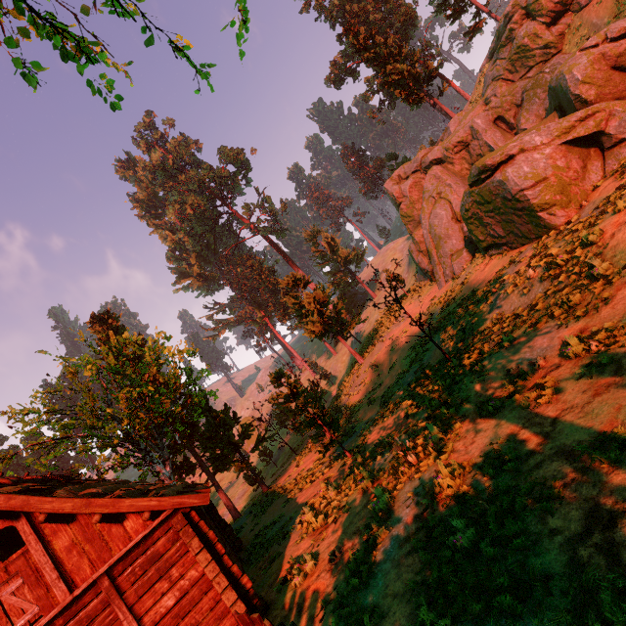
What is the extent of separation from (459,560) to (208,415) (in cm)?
2016

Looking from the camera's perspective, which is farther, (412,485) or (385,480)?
(385,480)

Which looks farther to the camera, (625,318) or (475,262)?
(475,262)

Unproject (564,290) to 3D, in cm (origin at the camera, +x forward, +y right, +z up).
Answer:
(1035, 833, 76)

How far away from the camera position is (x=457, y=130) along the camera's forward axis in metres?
27.7

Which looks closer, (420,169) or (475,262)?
(475,262)

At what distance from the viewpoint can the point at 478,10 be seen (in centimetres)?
3112

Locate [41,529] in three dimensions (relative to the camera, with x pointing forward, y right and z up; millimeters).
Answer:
(8070, -6998, -5586)

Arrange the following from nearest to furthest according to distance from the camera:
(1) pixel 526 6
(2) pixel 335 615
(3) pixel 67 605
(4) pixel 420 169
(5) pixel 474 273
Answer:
1. (2) pixel 335 615
2. (3) pixel 67 605
3. (5) pixel 474 273
4. (1) pixel 526 6
5. (4) pixel 420 169

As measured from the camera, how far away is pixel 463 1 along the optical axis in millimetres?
30594

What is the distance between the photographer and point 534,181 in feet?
48.6

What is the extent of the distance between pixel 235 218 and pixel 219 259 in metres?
12.9

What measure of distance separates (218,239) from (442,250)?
50587 mm

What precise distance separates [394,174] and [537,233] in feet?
71.5

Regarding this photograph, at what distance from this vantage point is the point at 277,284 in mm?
56656

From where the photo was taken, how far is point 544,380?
25.2 ft

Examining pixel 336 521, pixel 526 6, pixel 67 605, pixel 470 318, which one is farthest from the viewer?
pixel 526 6

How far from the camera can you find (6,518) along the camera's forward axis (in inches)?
314

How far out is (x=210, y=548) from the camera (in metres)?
8.68

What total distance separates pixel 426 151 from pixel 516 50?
372 inches

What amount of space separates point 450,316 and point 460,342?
126 inches

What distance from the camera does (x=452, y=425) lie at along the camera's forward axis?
919cm

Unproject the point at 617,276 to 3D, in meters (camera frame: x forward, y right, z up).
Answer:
(8.72, 8.49, 1.02)
